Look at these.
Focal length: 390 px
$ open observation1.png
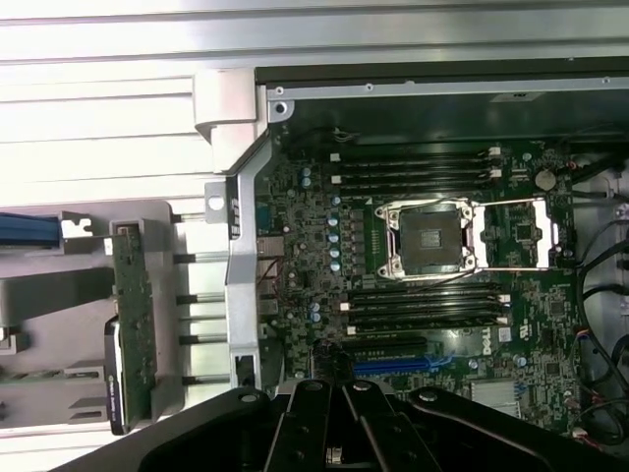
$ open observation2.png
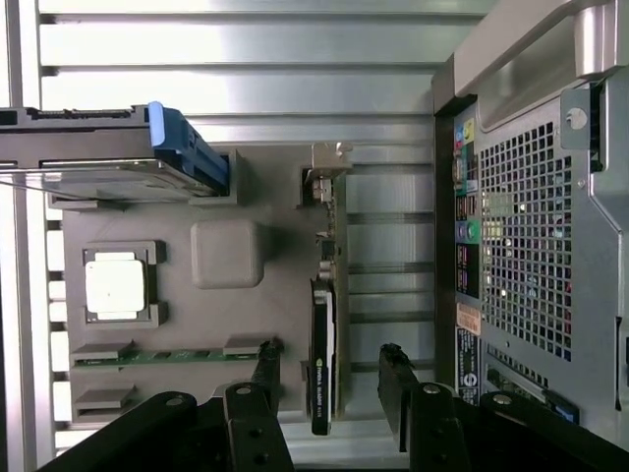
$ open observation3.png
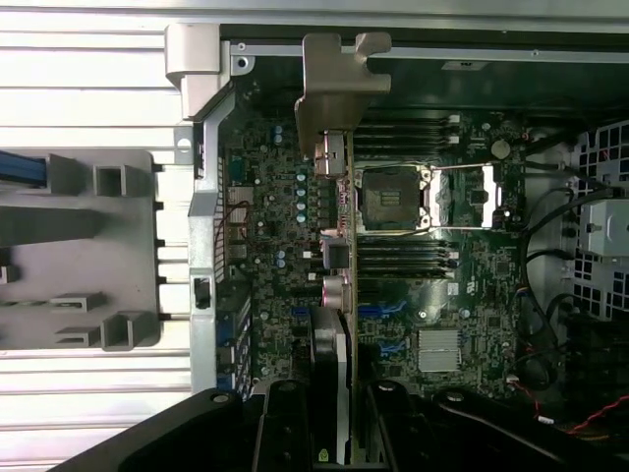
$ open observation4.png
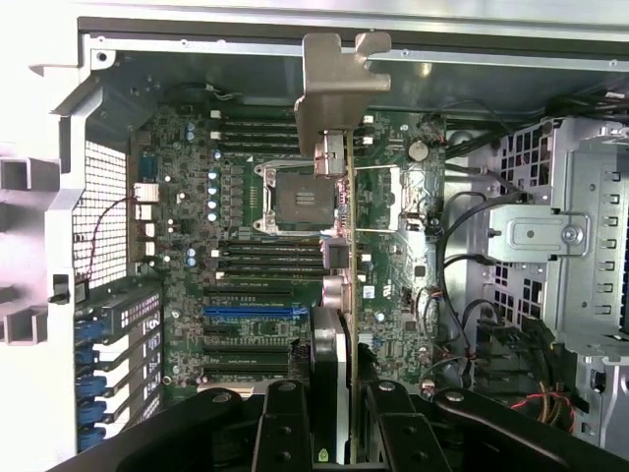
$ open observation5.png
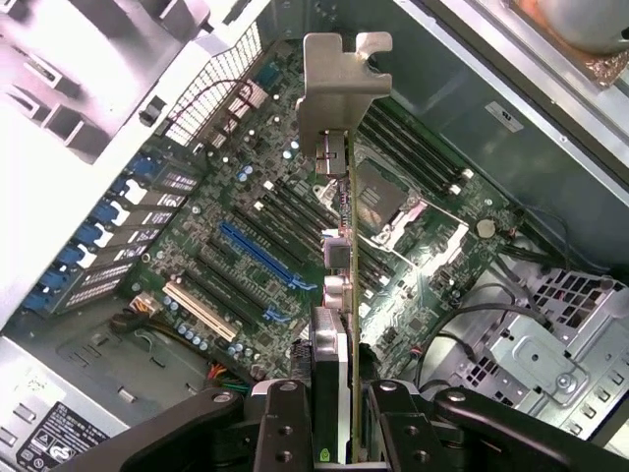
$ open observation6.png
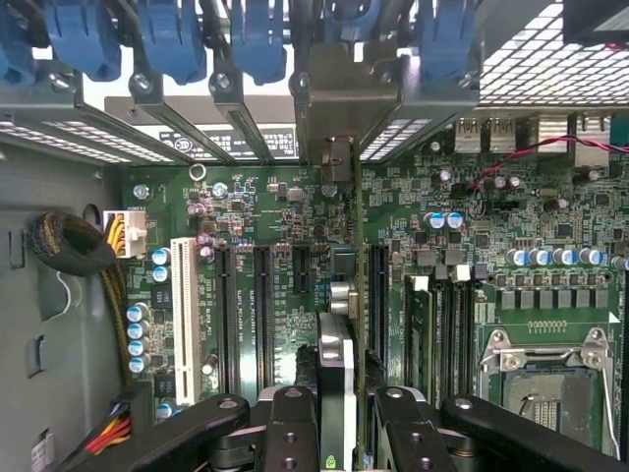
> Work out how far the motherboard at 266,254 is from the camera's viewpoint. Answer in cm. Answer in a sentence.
The motherboard at 266,254 appears at a camera distance of 20.5 centimetres.
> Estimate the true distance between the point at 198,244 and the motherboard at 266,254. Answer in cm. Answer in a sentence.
Between the point at 198,244 and the motherboard at 266,254, the distance is 3.6 centimetres.
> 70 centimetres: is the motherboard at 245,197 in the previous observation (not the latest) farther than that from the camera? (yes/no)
No.
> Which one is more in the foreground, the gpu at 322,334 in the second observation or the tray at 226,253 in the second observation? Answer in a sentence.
Of the gpu at 322,334 in the second observation and the tray at 226,253 in the second observation, nearest the camera position is the tray.
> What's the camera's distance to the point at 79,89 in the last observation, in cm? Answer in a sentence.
Relative to the camera, the point at 79,89 in the last observation sits at a depth of 9.6 centimetres.
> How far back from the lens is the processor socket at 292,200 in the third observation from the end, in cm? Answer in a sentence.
Relative to the camera, the processor socket at 292,200 in the third observation from the end sits at a depth of 38.9 centimetres.
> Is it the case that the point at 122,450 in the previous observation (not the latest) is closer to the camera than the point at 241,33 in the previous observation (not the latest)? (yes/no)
Yes.
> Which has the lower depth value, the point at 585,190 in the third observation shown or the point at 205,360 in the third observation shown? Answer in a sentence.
The nearer to the camera, of the point at 585,190 in the third observation shown and the point at 205,360 in the third observation shown, is the point at 205,360 in the third observation shown.
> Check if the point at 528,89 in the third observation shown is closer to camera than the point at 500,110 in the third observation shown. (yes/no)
Yes.
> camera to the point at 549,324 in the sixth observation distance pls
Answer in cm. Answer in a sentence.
Seen from the camera, the point at 549,324 in the sixth observation lies at a depth of 21.2 centimetres.
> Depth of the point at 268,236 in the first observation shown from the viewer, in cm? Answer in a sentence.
Measured from the camera, the point at 268,236 in the first observation shown is 33.4 centimetres away.
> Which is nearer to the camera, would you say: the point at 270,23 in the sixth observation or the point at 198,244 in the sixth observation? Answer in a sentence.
Between the point at 270,23 in the sixth observation and the point at 198,244 in the sixth observation, the one more in the foreground is the point at 270,23 in the sixth observation.
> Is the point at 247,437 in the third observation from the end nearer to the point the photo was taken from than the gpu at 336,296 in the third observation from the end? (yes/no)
Yes.
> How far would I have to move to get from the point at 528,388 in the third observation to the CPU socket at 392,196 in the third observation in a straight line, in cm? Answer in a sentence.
The point at 528,388 in the third observation and the CPU socket at 392,196 in the third observation sit about 24.9 centimetres from each other.
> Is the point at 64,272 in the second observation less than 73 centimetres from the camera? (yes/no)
Yes.
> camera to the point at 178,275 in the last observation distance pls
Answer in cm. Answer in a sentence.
The estimated depth of the point at 178,275 in the last observation from the camera is 19.5 centimetres.
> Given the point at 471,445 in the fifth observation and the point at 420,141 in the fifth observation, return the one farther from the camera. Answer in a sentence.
Measured from the camera, the farther of the point at 471,445 in the fifth observation and the point at 420,141 in the fifth observation is the point at 420,141 in the fifth observation.
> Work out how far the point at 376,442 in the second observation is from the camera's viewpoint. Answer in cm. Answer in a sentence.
Seen from the camera, the point at 376,442 in the second observation lies at a depth of 31.1 centimetres.
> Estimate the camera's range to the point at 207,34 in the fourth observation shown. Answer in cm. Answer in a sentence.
The camera is separated from the point at 207,34 in the fourth observation shown by 23.5 centimetres.
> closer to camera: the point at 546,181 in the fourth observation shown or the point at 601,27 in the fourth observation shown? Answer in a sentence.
Weighing the point at 546,181 in the fourth observation shown against the point at 601,27 in the fourth observation shown for camera distance, the nearer is the point at 546,181 in the fourth observation shown.
